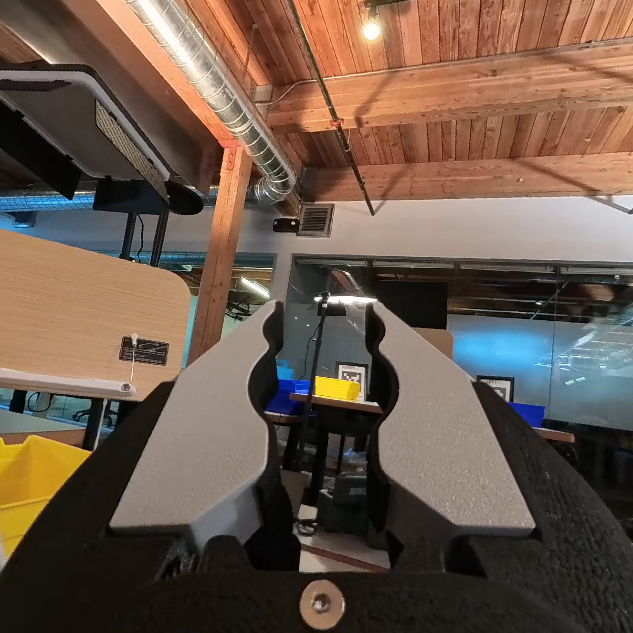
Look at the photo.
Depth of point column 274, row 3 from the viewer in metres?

That's 2.77 m.

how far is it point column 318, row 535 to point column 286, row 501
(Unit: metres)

0.13 m or so.

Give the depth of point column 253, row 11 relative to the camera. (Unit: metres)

Approximately 2.86 m.

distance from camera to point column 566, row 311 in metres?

Maybe 3.61 m.

